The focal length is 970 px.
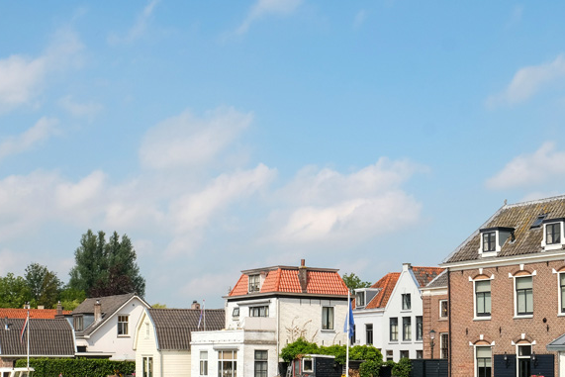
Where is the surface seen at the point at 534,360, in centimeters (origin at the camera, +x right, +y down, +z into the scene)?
(1407, 963, 5449)

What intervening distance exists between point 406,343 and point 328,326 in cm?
620

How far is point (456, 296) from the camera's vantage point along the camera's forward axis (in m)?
60.2

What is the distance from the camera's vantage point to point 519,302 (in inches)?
2207

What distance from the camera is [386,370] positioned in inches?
2410

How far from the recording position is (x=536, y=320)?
54.8 metres

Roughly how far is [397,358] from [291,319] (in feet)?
30.9

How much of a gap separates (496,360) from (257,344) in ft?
65.9

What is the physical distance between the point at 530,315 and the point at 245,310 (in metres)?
27.3

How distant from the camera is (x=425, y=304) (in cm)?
6729

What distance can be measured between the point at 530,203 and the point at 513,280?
5616mm

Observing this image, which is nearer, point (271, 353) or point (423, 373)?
point (423, 373)

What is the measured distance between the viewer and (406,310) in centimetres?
7537

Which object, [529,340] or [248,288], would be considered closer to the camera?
[529,340]

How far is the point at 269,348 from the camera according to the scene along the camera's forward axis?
7107cm

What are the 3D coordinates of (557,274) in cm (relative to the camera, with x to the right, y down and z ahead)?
(1514, 476, 5401)

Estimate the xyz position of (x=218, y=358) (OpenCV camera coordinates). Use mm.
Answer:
(-4857, 12860, 72538)

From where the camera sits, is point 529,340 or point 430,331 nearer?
point 529,340

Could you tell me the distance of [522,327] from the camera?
182 ft

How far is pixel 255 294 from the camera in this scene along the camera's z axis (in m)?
75.0

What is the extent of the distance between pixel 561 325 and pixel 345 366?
16.5 metres
